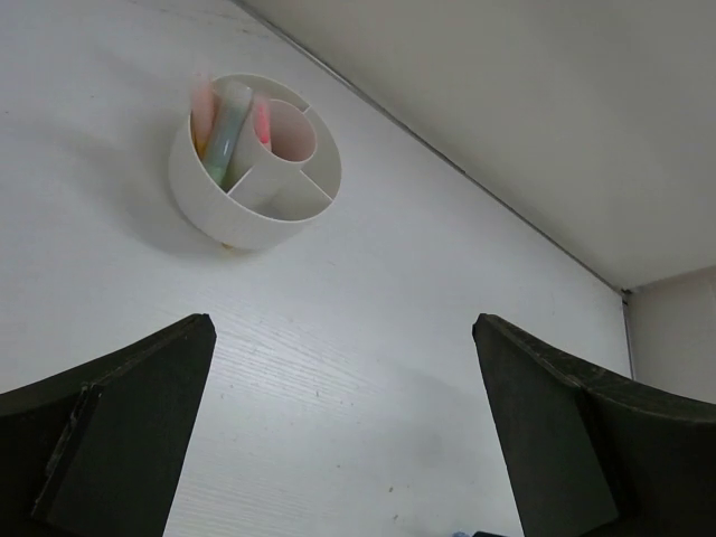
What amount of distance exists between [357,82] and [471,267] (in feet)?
1.057

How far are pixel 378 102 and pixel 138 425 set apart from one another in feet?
2.093

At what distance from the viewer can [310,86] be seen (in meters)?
0.575

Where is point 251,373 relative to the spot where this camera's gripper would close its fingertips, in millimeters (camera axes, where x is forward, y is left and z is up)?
(261, 97, -76)

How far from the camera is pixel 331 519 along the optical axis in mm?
412

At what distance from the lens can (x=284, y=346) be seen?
439 mm

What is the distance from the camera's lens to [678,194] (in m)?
0.705

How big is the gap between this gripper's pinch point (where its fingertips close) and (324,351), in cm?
32.4

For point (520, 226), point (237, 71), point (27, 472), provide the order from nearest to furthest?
1. point (27, 472)
2. point (237, 71)
3. point (520, 226)

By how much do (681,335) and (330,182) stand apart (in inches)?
33.42

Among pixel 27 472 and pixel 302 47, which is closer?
pixel 27 472

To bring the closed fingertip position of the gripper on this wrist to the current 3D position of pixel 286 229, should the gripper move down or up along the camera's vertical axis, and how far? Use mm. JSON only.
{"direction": "up", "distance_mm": 56}

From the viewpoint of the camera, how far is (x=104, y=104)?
1.329ft

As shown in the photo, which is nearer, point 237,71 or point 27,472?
point 27,472

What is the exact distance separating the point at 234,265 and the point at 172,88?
199 millimetres

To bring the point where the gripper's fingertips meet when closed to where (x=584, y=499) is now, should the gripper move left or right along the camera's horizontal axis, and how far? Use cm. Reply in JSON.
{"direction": "right", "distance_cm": 4.6}

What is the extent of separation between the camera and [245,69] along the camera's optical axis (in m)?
0.518

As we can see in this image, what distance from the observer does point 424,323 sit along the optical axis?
56.5 centimetres

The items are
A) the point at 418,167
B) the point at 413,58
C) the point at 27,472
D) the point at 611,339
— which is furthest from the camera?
the point at 611,339

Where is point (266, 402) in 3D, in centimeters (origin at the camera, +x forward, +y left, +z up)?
(41.1, 8.9, -12.0)

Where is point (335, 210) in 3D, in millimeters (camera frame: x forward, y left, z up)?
(534, 32, 78)

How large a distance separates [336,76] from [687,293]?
2.751 feet

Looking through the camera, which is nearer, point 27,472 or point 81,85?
point 27,472

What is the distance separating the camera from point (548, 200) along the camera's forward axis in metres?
0.770

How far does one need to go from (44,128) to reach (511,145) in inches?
23.64

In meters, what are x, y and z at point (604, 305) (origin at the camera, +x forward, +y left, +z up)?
(0.889, -0.498, -0.064)

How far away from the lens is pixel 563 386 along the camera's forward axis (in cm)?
8.6
